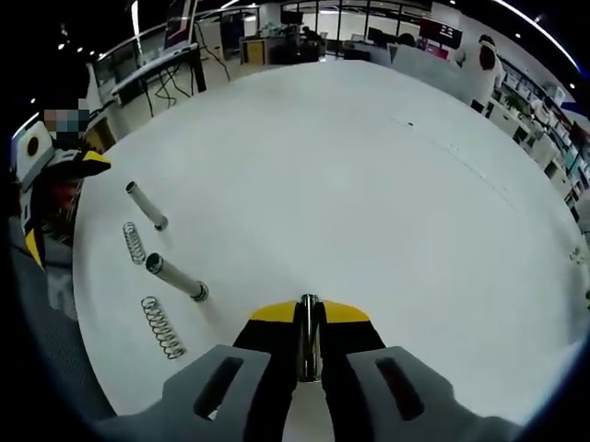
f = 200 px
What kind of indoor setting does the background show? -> An office or workspace
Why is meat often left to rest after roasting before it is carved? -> Resting helps the meat hold on to its juices when it is cut.
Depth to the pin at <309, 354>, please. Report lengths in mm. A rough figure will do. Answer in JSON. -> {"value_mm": 95}
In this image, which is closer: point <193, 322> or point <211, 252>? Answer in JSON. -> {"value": "point <193, 322>"}
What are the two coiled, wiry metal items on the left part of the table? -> Springs
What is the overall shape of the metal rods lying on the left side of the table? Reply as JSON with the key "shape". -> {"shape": "cylindrical"}
